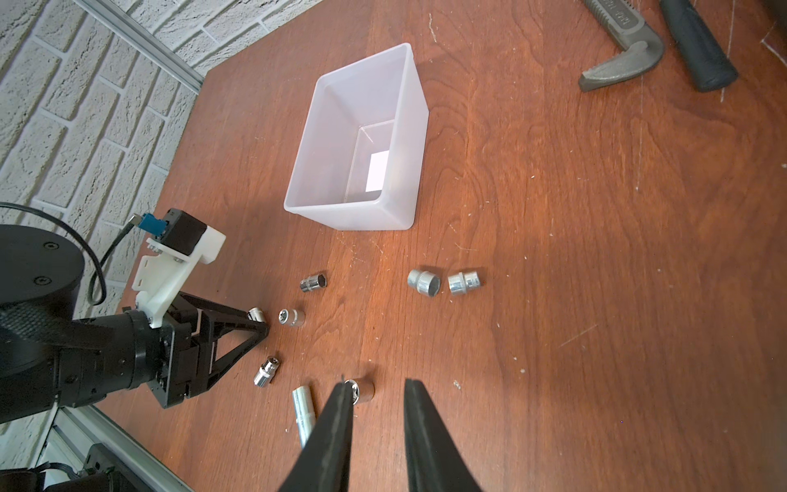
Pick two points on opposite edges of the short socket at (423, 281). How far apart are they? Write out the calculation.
Actual span ≈ 2.7 cm
Opposite edges: (408, 276), (439, 288)
Apparent span = √((439 − 408)² + (288 − 276)²) = 33 px
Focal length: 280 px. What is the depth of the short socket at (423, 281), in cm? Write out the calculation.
Distance from the camera = focal length × actual span / apparent span = 280 × 2.7 / 33 = 22.9 cm
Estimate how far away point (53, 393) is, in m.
0.190
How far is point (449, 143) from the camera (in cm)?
27.4
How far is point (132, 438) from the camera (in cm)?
38.8
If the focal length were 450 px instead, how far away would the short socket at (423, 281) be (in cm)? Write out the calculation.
Distance from the camera = focal length × actual span / apparent span = 450 × 2.7 / 33 = 36.8 cm
